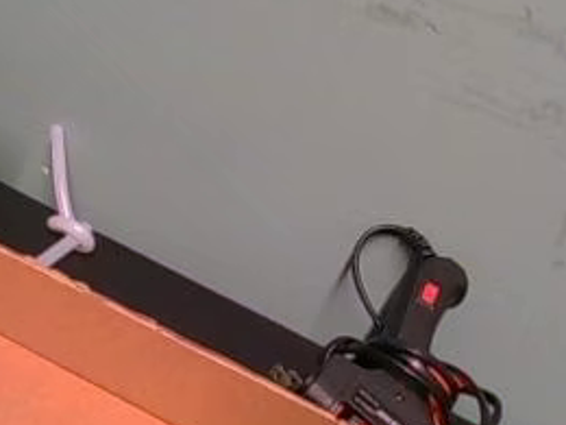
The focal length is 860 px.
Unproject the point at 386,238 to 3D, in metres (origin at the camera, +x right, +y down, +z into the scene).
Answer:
(0.050, 0.013, 0.416)

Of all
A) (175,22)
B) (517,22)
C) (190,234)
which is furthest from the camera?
(190,234)

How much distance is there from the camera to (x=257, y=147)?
0.421 metres

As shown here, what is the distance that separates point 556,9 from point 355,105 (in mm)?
97

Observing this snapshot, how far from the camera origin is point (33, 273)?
0.345 meters

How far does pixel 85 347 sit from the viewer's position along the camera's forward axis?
0.349 m

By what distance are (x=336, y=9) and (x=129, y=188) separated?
14.6 cm

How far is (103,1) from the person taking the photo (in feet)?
1.389

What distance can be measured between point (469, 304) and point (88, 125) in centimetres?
21.4

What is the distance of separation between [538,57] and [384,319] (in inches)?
5.27

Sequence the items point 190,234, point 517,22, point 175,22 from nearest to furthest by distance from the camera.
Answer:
1. point 517,22
2. point 175,22
3. point 190,234

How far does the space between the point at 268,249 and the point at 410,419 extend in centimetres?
12.8

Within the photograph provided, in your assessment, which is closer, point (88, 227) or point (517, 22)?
point (517, 22)

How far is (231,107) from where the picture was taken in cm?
41.9

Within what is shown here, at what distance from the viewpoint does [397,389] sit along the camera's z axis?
0.348 m

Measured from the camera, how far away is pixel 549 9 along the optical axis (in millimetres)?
359

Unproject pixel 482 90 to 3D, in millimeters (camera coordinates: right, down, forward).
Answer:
(88, -54, 378)

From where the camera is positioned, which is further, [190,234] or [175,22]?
[190,234]

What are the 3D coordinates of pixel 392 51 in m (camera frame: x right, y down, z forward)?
(0.050, -0.072, 0.384)

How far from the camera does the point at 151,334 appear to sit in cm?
33.7

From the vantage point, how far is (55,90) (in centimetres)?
44.9

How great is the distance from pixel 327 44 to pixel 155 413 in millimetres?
179

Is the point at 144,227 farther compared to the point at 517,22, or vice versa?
the point at 144,227
